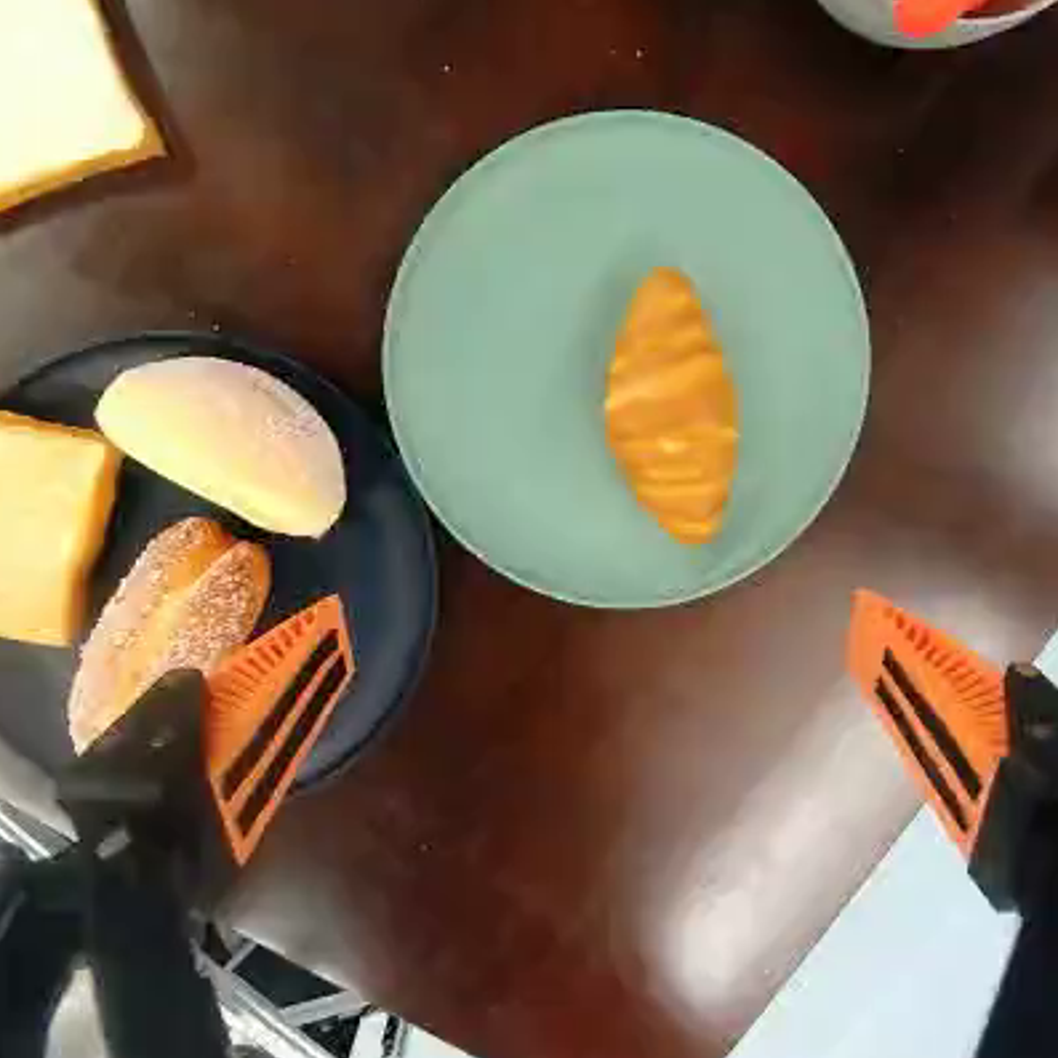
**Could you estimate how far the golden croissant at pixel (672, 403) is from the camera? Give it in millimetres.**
317

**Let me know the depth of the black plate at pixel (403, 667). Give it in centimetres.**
34.9

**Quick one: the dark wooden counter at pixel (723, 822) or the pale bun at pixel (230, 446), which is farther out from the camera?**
dark wooden counter

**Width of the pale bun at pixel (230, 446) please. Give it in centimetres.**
6.3

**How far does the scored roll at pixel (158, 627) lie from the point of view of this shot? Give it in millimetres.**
288

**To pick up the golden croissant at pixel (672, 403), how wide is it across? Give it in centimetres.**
6.6

